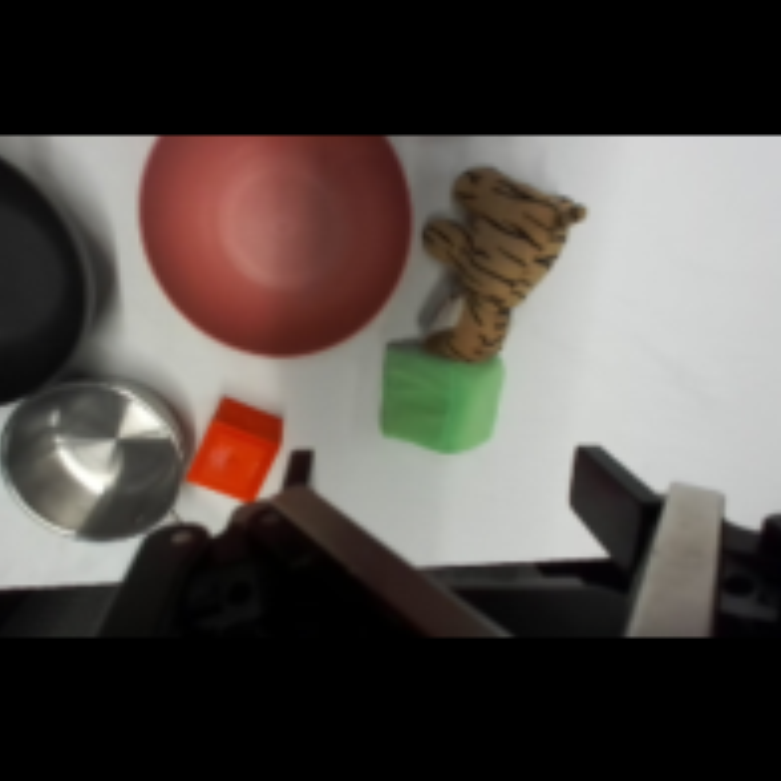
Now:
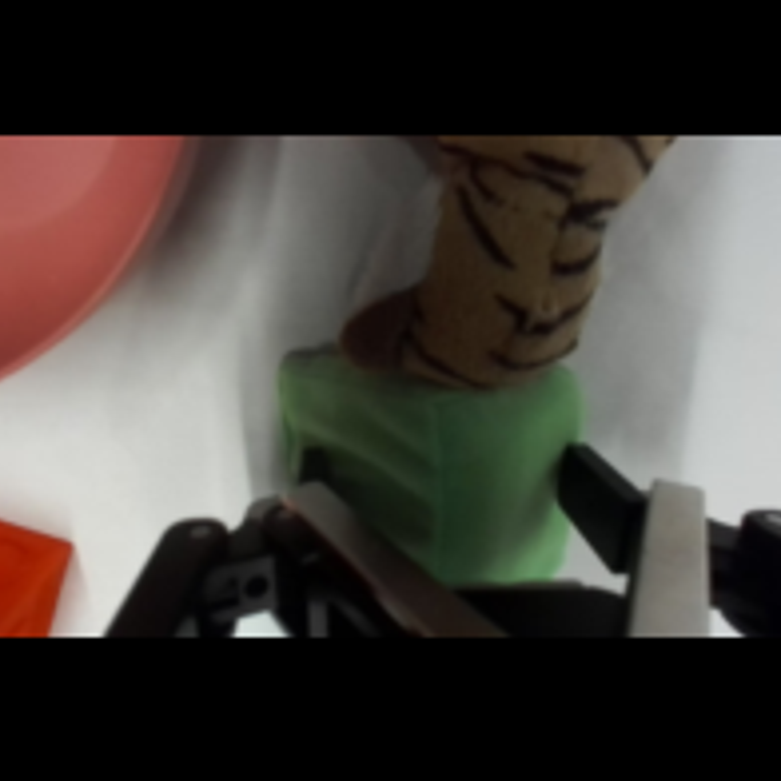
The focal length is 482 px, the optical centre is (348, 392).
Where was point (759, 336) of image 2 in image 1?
[565, 346]
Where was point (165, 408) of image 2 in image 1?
[333, 361]
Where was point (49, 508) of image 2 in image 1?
[277, 401]
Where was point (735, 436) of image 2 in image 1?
[556, 385]
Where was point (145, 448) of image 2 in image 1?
[322, 377]
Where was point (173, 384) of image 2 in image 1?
[338, 351]
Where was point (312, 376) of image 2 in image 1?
[403, 351]
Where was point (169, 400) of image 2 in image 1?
[335, 357]
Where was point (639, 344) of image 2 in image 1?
[521, 346]
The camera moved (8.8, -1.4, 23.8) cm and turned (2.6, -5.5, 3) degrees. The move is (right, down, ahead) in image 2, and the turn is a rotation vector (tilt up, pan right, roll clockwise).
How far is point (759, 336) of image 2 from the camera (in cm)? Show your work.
Same point in image 1: (565, 346)
Lens distortion: small
With the camera's turn undone = (565, 346) rotated by (-2.6, 5.5, -3) degrees = (620, 353)
Parallax in x = 620 - 759 = -139 px
Pixels from centre = 620 - 348 = 272 px
Depth = (focal length * move right - pixels from centre * move ahead) / parallax = (482 * 8.8 - 272 * 23.8) / (-139) = (4241.6 - 6473.6) / (-139) = -2232 / (-139) = 16.1 cm
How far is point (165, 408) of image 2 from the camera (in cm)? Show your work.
Same point in image 1: (333, 361)
Lens distortion: small
With the camera's turn undone = (333, 361) rotated by (-2.6, 5.5, -3) degrees = (378, 383)
Parallax in x = 378 - 165 = 213 px
Pixels from centre = 378 - 348 = 30 px
Depth = (focal length * move right - pixels from centre * move ahead) / parallax = (482 * 8.8 - 30 * 23.8) / 213 = (4241.6 - 714) / 213 = 3527.6 / 213 = 16.6 cm
